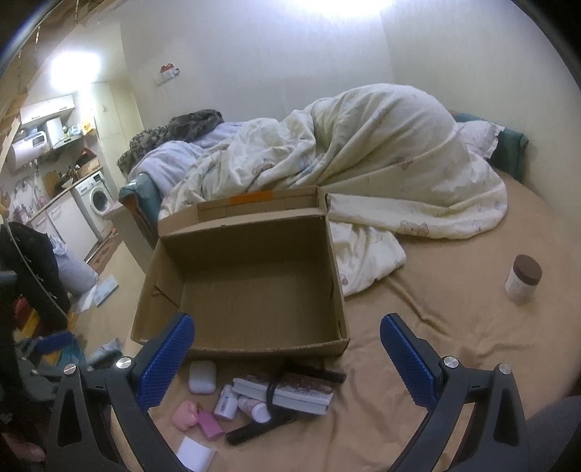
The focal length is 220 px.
From the camera's point of view, is the pink block @ (210, 425) or the empty open cardboard box @ (254, 290) farther away? The empty open cardboard box
distance the pink block @ (210, 425) and the crumpled pale duvet @ (363, 156)
(Unit: centimeters) About 57.4cm
depth of pixel (130, 221)
(Unit: centimeters) About 82.1cm
The black strap @ (272, 396) — depth? (Unit: centimeters) About 21.8cm
how far is the white case @ (202, 377) from pixel (212, 74) in real life
(Unit: centimeters) About 183.3cm
How far is pixel (340, 241) from me, looking through this camera? (Unit: centimeters) About 40.6cm
How far away from the viewer does the crumpled pale duvet @ (363, 156) sit? (Unit: centimeters) About 45.8cm
How far is pixel (143, 118) from where the picture was taken? (Unit: centimeters) About 130.7cm
